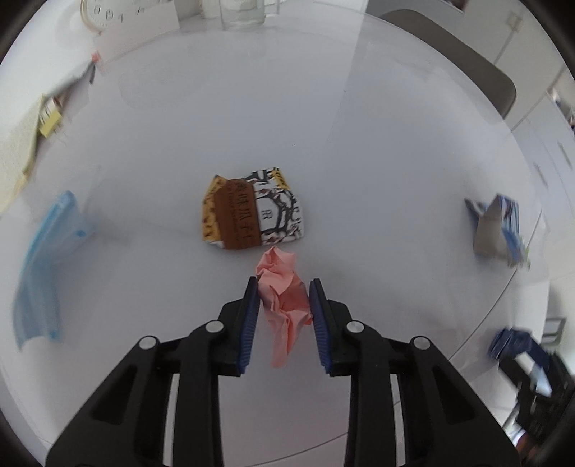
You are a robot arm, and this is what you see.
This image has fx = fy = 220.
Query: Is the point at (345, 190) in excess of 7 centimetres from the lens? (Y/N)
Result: Y.
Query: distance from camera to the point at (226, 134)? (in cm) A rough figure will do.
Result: 17 centimetres.
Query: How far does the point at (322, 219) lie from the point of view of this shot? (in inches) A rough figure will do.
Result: 6 inches.
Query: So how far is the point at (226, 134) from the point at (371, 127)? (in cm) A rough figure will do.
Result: 13 centimetres.
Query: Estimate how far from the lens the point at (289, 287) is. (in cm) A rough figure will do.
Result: 11 centimetres.
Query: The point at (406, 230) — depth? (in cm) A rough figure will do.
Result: 15 centimetres.
